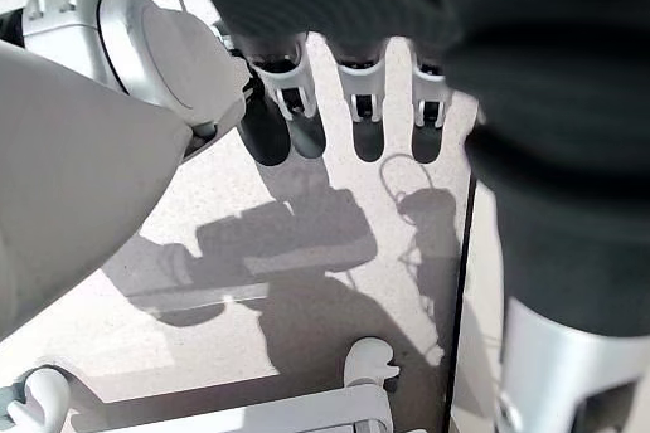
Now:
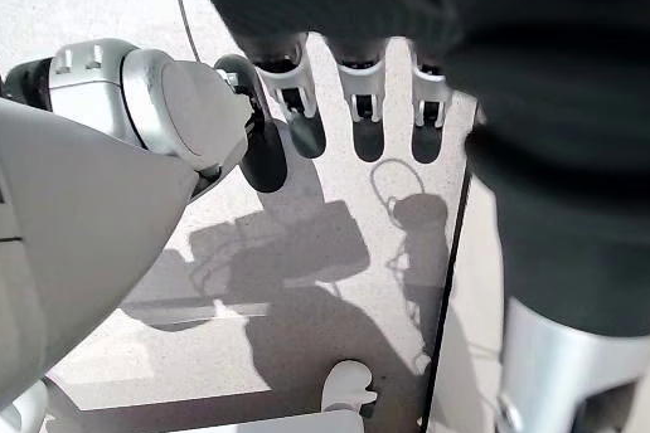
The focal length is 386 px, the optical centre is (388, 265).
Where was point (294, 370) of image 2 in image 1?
[313, 350]
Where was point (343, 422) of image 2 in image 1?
[367, 396]
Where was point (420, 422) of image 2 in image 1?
[444, 397]
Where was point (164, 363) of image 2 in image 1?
[183, 350]
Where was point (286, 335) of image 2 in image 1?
[303, 315]
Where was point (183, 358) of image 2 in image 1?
[201, 344]
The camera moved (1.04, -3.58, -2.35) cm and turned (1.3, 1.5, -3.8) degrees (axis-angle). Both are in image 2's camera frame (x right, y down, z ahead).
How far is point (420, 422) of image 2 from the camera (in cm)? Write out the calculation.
Same point in image 1: (444, 397)
Lens distortion: small
Without the rotation = (444, 397) rotated by (-1.3, -1.5, 3.8) degrees = (425, 410)
Disparity in y = 410 - 422 = -12 px
Pixels from centre = 410 - 265 = 145 px
Depth = (focal length · move down - pixels from centre · move ahead) / disparity = (386 · (-3.58) - 145 · (-2.35)) / (-12) = (-1381.88 - (-340.75)) / (-12) = -1041.13 / (-12) = 86.8 cm
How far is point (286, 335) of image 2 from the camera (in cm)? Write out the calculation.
Same point in image 1: (303, 315)
Lens distortion: small
Without the rotation = (303, 315) rotated by (-1.3, -1.5, 3.8) degrees = (289, 318)
Disparity in y = 318 - 335 = -17 px
Pixels from centre = 318 - 265 = 53 px
Depth = (focal length · move down - pixels from centre · move ahead) / disparity = (386 · (-3.58) - 53 · (-2.35)) / (-17) = (-1381.88 - (-124.55)) / (-17) = -1257.33 / (-17) = 74.0 cm
